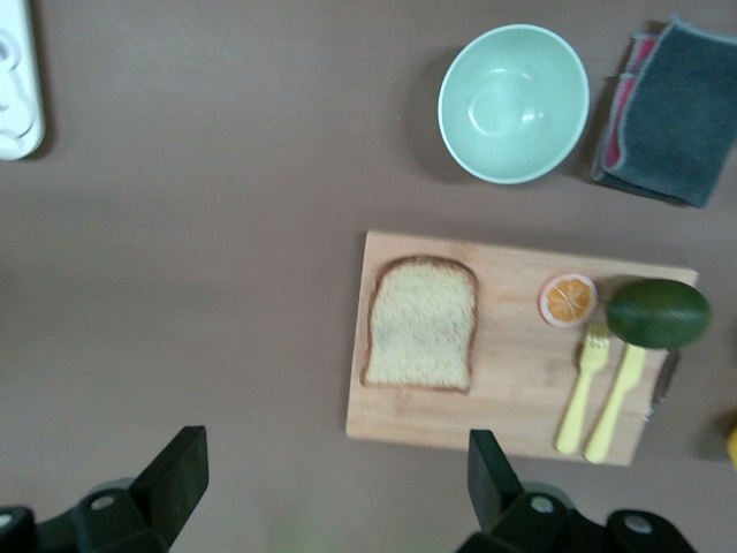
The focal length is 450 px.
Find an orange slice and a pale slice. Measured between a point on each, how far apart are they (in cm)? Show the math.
Orange slice: pixel (567, 300), depth ≈ 44.3 cm
Pale slice: pixel (423, 311), depth ≈ 45.4 cm
Offset in the image plane ≈ 14.3 cm
Depth offset = 45.4 - 44.3 = 1.1 cm
Distance = √(offset in the image plane² + depth offset²) = √(14.3² + 1.1²) = 14.3 cm
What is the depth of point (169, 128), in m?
0.42
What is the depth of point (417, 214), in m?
0.44
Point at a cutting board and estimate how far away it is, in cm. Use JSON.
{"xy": [523, 360], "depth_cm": 47.0}
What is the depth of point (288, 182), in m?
0.43
